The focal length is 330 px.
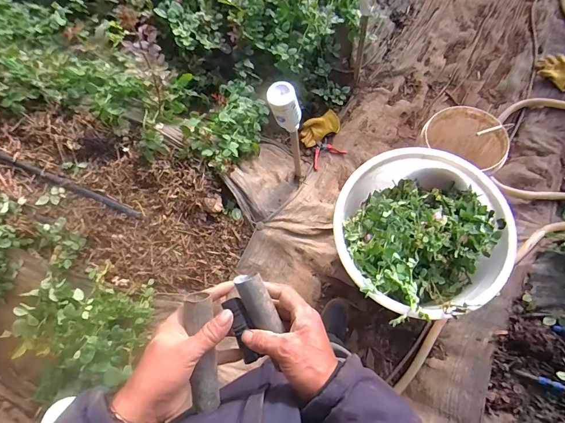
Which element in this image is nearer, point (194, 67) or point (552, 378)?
point (552, 378)

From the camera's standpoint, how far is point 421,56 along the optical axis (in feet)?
4.954

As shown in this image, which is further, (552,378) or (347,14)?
(347,14)

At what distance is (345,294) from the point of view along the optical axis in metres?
1.272

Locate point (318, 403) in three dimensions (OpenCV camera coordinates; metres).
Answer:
(0.038, 0.195, 0.335)

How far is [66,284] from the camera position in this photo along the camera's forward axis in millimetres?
1074

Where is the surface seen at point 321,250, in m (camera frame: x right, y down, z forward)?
(0.156, 0.156, 1.297)

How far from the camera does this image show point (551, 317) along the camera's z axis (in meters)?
1.007

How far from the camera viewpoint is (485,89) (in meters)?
1.459

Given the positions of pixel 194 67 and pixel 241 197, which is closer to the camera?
pixel 241 197

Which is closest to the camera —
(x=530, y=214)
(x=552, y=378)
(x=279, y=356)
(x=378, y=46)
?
(x=279, y=356)

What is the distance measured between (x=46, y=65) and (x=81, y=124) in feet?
0.821

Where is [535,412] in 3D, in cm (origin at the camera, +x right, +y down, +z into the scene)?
(75.9, 60.5, 94.2)

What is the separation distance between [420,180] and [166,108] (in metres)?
0.965

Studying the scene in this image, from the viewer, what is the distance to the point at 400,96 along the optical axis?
1.483 metres

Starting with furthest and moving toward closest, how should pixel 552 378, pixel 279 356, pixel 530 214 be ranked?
1. pixel 530 214
2. pixel 552 378
3. pixel 279 356

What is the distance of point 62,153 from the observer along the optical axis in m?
1.198

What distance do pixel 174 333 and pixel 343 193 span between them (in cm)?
78.1

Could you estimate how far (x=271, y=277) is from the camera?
124.9cm

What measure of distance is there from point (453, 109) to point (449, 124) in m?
0.059

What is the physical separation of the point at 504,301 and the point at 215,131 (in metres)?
1.179

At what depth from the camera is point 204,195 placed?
1174 mm

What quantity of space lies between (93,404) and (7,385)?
1.313 m
